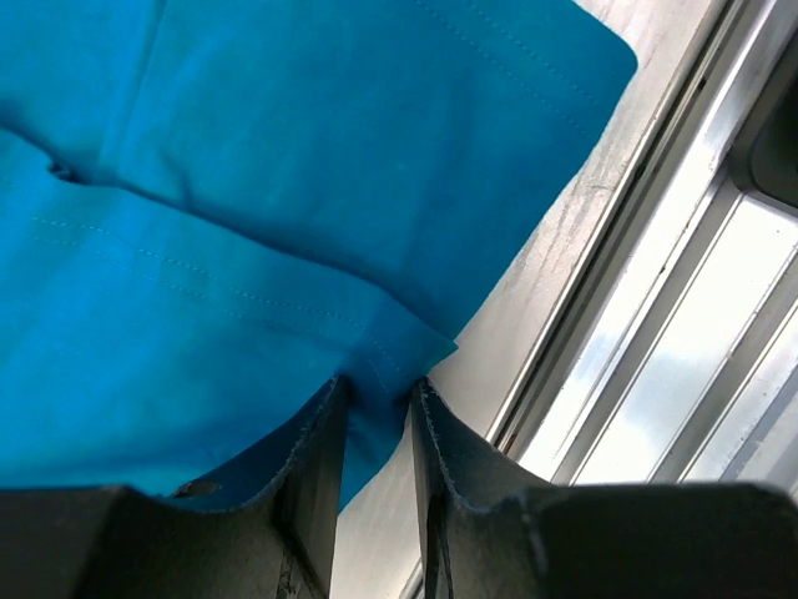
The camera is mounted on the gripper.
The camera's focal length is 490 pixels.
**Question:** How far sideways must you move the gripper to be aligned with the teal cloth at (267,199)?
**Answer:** About 3 cm left, I think.

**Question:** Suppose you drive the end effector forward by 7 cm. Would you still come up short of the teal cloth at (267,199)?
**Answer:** no

